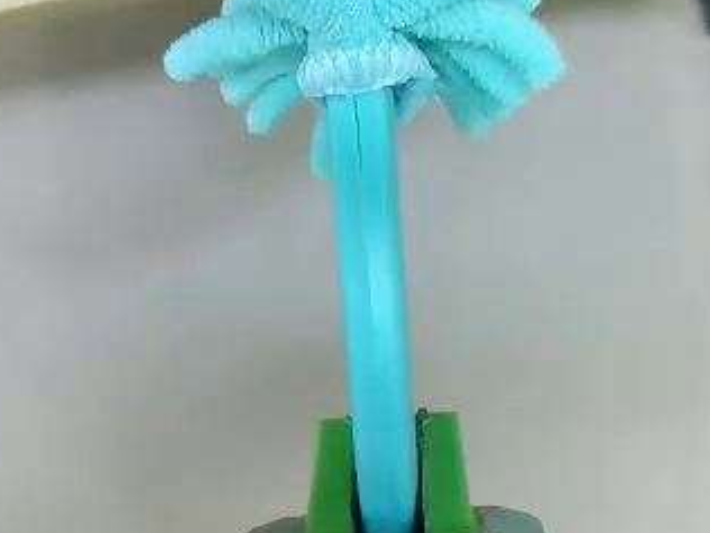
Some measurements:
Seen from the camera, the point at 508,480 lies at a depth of 36 cm.
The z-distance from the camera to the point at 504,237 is 35 cm.
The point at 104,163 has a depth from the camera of 34 cm.
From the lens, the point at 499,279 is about 35 cm away.
